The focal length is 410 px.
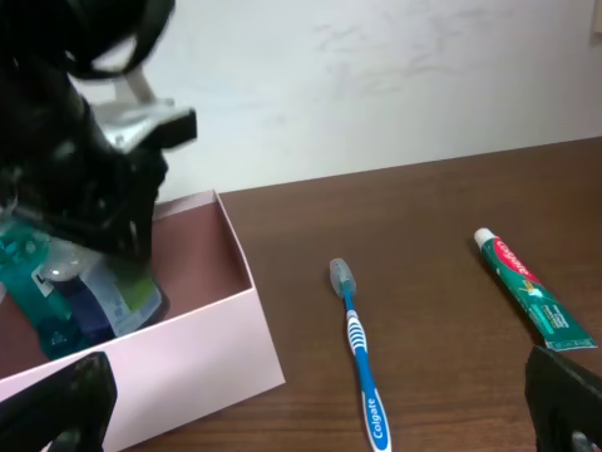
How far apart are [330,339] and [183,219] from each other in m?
0.191

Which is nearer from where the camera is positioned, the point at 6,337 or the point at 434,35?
the point at 6,337

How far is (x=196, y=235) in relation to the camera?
0.413 m

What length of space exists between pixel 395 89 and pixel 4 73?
46.8 cm

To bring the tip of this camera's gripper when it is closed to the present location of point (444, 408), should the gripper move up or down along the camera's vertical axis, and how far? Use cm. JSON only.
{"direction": "down", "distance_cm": 8.3}

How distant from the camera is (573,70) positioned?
0.523 meters

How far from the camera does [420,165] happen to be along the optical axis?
598 mm

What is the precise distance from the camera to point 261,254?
1.532 ft

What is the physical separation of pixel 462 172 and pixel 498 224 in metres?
0.141

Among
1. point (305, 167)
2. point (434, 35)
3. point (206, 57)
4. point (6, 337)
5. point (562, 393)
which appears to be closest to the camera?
point (562, 393)

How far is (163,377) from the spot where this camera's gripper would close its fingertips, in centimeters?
19.7

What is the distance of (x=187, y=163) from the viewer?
628 mm

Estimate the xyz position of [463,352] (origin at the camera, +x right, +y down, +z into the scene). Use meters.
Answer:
(0.119, 0.092, 0.295)

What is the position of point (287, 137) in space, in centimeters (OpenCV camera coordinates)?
(-1.9, -13.0, 59.7)

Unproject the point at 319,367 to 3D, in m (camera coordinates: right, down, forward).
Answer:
(0.014, 0.107, 0.309)

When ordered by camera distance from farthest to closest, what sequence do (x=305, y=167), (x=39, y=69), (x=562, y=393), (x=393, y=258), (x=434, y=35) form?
(x=305, y=167), (x=434, y=35), (x=393, y=258), (x=39, y=69), (x=562, y=393)

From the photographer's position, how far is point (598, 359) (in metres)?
0.268

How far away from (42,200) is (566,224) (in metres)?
0.453

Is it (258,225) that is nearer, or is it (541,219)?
(541,219)

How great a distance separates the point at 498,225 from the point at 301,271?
215 mm

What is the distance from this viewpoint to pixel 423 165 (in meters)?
0.596

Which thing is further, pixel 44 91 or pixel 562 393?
pixel 44 91

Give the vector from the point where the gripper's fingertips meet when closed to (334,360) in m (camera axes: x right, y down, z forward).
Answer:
(0.024, 0.069, 0.218)

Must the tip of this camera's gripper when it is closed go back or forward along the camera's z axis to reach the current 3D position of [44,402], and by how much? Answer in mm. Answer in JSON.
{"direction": "back", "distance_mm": 22}

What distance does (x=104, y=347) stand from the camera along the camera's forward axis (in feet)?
0.773

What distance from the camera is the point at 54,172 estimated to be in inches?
8.72

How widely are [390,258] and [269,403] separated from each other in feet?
0.630
